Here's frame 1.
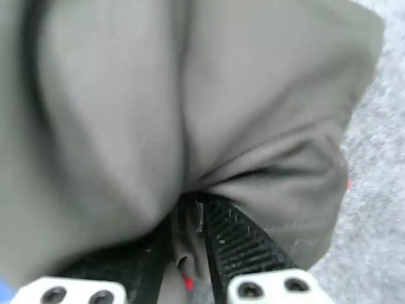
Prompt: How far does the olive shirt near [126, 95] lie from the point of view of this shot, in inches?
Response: Around 4.7 inches.

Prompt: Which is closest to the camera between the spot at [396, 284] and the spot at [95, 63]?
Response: The spot at [95, 63] is closer to the camera.

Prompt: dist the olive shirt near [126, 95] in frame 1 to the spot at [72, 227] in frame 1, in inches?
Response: Straight line: 2.2 inches.

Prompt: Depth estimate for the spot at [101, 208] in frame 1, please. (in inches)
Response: About 4.7 inches.

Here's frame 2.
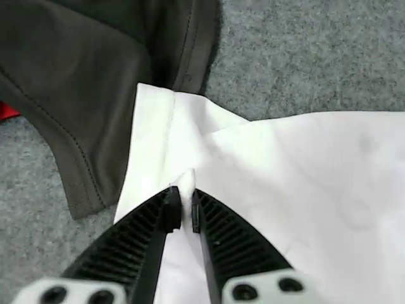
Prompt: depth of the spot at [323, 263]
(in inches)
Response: That's 5.8 inches.

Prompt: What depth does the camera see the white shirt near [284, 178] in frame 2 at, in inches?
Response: Depth: 6.3 inches.

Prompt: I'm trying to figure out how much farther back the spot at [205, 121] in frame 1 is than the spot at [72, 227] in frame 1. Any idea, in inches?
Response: Depth difference is 1.3 inches.

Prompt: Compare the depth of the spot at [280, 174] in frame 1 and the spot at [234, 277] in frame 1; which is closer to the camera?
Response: The spot at [234, 277] in frame 1 is closer.

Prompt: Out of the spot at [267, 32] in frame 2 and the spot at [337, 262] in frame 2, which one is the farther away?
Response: That would be the spot at [267, 32] in frame 2.

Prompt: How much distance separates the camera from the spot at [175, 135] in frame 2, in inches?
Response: It's 6.2 inches away.

